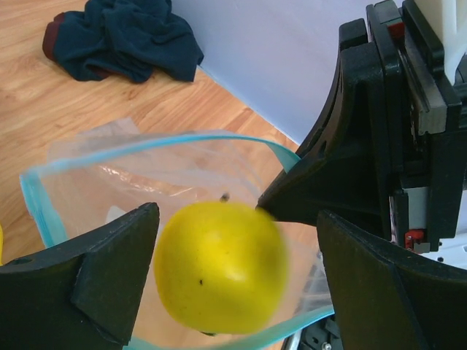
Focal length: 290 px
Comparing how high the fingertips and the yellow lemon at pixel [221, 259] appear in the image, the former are higher.
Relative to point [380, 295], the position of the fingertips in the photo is higher.
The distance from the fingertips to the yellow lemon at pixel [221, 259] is 1in.
